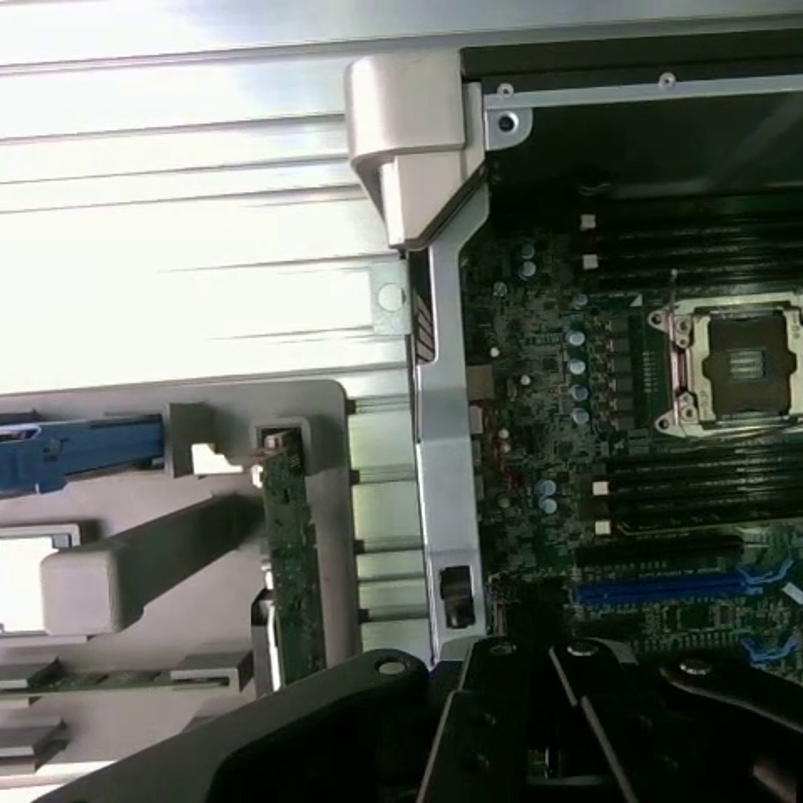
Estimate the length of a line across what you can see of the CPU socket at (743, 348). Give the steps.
Actual size ~ 7.1 cm
Edges: (740, 296), (749, 430)
Size in pixels = sqrt((749 - 740)**2 + (430 - 296)**2) = 134 px
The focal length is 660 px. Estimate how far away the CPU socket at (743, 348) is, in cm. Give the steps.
Depth = focal length * actual size / size in pixels = 660 * 7.1 / 134 = 35.0 cm
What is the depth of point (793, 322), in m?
0.349
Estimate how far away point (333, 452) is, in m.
0.366
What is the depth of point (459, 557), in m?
0.203
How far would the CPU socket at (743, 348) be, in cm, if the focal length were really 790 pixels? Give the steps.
Depth = focal length * actual size / size in pixels = 790 * 7.1 / 134 = 41.9 cm
